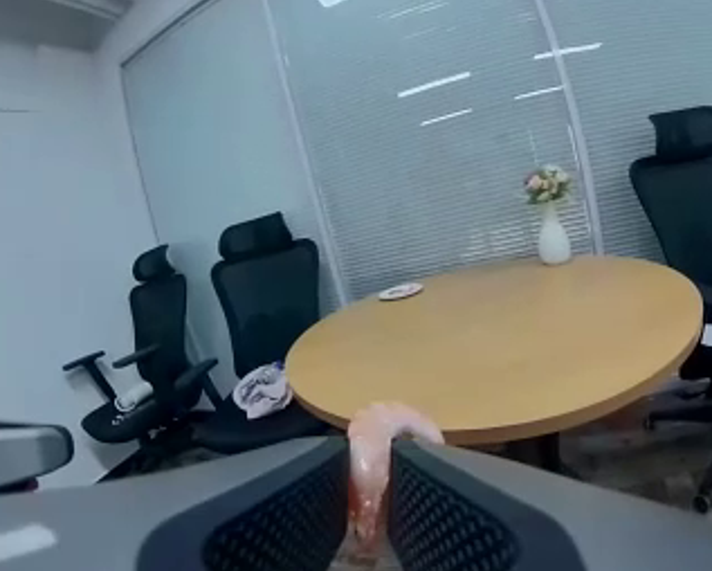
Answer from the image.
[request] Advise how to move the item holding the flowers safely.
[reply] Grip the vase gently but firmly around its body and keep it upright so it doesn't tip or spill.
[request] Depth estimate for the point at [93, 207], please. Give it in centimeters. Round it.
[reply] Roughly 165 cm.
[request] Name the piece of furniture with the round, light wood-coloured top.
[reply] It is a table.
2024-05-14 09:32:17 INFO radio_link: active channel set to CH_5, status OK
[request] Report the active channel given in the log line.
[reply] CH_5
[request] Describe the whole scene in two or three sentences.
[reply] A gripper holds a pink, curved, shrimp-like item in front of a round wooden table in an office-like room. A white vase of flowers and a small plate sit on the table, and black office chairs stand around it. Behind them are glass partitions with blinds.
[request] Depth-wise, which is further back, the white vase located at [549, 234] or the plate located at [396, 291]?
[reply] The plate is further.
